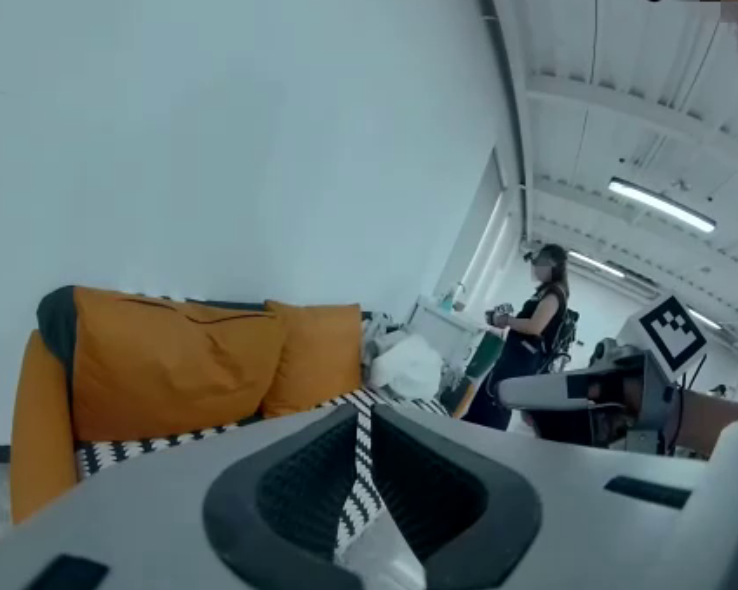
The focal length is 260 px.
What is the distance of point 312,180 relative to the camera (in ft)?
2.919

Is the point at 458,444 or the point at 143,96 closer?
the point at 458,444

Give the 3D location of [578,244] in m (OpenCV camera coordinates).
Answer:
(3.804, -0.876, 4.031)

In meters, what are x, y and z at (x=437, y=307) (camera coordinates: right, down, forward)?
(0.535, 0.098, 2.027)

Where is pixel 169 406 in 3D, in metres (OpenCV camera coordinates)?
(-0.457, 0.263, 0.503)

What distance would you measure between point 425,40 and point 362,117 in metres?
0.623

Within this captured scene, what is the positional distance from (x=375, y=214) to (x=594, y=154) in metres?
2.806

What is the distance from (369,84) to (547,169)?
3.236 meters

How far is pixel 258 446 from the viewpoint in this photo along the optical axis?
0.251ft

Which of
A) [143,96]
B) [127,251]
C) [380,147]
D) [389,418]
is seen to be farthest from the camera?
[380,147]

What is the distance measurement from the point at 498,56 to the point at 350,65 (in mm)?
1803

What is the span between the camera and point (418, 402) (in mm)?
1270

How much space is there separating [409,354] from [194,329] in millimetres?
907

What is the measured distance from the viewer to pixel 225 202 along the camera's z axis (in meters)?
0.687

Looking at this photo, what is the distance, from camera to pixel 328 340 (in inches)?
39.16

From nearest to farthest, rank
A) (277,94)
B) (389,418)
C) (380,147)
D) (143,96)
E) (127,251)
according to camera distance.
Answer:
(389,418)
(143,96)
(127,251)
(277,94)
(380,147)

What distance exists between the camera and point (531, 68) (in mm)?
1636

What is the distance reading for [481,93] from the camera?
1594mm

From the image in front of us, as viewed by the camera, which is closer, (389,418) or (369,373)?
(389,418)

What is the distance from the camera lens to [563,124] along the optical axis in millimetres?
2022

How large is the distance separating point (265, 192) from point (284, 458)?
2.794 ft

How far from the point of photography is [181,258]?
65.1 centimetres

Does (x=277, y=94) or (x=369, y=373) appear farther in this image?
(x=369, y=373)
